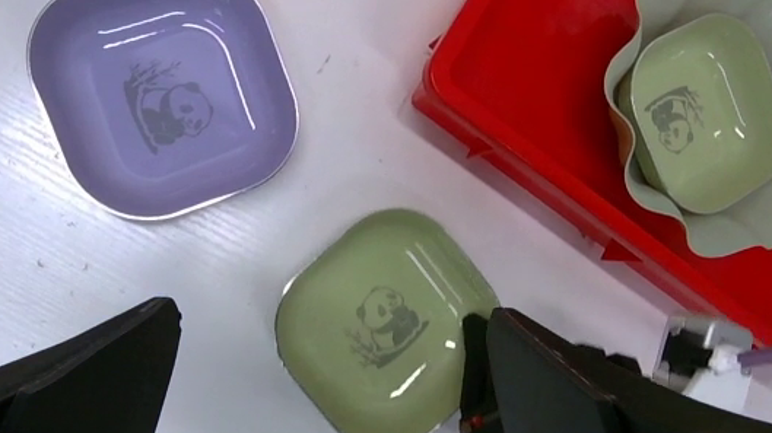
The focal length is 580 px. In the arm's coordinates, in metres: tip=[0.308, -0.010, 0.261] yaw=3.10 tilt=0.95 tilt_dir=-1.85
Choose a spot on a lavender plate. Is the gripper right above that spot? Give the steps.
Lavender plate: at (161, 89)
Spot straight below the gripper: (230, 283)
Error right in the image ≈ -0.047 m
Error up in the image ≈ 0.126 m
Image right, in the arm's axes = (cos(yaw), sin(yaw)) = (cos(3.10), sin(3.10)) = (-0.999, 0.042)
Image up, in the arm's axes = (-sin(yaw), cos(yaw)) = (-0.042, -0.999)
Move = error right × image right + error up × image up = -0.047 × (-0.999, 0.042) + 0.126 × (-0.042, -0.999) = (0.042, -0.128) m
Goal = tip + move = (0.308, -0.010) + (0.042, -0.128) = (0.350, -0.138) m
Distance to move = √(0.042² + (-0.128)²) = 0.135 m
Lined up (within 0.02 m)? 0.135 ≥ 0.02, so no
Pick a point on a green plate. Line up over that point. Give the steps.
Green plate: at (383, 324)
Spot straight below the gripper: (230, 283)
Error right in the image ≈ 0.107 m
Error up in the image ≈ -0.029 m
Image right, in the arm's axes = (cos(yaw), sin(yaw)) = (cos(3.10), sin(3.10)) = (-0.999, 0.042)
Image up, in the arm's axes = (-sin(yaw), cos(yaw)) = (-0.042, -0.999)
Move = error right × image right + error up × image up = 0.107 × (-0.999, 0.042) + (-0.029) × (-0.042, -0.999) = (-0.106, 0.033) m
Goal = tip + move = (0.308, -0.010) + (-0.106, 0.033) = (0.202, 0.023) m
Distance to move = √((-0.106)² + 0.033²) = 0.111 m
Lined up already (within 0.02 m)? 0.111 ≥ 0.02, so no
